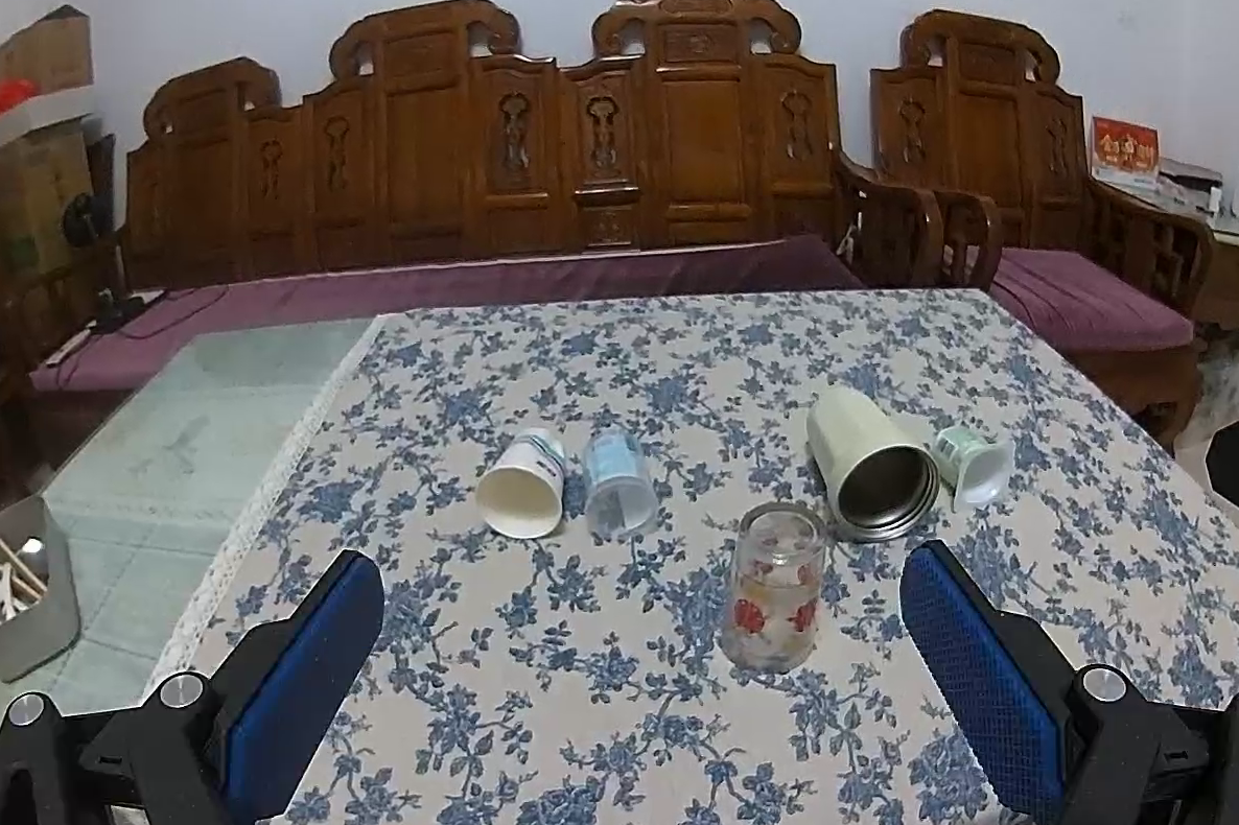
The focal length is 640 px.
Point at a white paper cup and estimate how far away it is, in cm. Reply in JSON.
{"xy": [527, 481], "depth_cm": 49.7}
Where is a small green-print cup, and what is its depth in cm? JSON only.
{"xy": [973, 463], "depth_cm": 50.1}
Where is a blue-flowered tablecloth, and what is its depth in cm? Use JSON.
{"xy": [647, 758], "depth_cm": 33.4}
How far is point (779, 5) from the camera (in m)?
1.409
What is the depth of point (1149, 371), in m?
1.101
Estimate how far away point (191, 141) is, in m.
1.458
